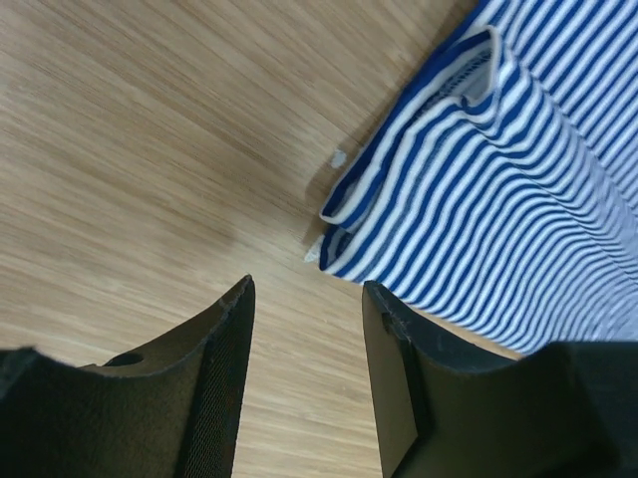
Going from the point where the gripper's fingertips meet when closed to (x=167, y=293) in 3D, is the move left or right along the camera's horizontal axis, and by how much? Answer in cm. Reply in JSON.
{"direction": "left", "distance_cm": 6.0}

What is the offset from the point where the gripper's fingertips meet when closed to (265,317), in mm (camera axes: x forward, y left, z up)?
(35, 22, -18)

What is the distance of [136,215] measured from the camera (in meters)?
0.145

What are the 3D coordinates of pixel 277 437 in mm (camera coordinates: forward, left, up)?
(224, 24, -113)

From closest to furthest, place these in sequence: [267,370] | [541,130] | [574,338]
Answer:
1. [541,130]
2. [267,370]
3. [574,338]

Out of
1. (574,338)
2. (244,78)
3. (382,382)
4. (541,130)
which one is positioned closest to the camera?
(382,382)

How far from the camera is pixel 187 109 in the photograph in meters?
0.135

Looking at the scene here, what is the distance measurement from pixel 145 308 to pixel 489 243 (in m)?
0.171

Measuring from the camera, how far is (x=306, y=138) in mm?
154

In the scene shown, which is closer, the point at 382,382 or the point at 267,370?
the point at 382,382

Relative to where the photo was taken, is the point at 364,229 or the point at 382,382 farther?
the point at 364,229

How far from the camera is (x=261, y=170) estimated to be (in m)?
0.153

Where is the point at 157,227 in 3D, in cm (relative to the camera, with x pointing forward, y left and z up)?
(15.0, 6.2, 0.5)

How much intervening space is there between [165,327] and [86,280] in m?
0.038

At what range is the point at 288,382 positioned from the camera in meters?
0.208

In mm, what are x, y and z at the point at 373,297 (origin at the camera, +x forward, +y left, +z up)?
(124, -17, -18)

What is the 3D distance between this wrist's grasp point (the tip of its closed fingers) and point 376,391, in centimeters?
4.6

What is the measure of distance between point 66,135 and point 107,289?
2.35 inches

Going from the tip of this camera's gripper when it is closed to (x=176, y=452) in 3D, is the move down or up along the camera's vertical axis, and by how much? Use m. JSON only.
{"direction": "down", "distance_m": 0.018}

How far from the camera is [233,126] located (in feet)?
0.469

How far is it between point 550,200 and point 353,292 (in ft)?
0.380

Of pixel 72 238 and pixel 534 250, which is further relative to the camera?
pixel 534 250

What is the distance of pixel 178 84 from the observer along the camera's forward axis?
13.1 cm

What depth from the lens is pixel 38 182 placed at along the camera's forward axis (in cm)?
13.0

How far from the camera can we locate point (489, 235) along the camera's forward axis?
204 millimetres

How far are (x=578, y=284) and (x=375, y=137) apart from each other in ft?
0.613

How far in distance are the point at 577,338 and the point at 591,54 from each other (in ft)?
0.627
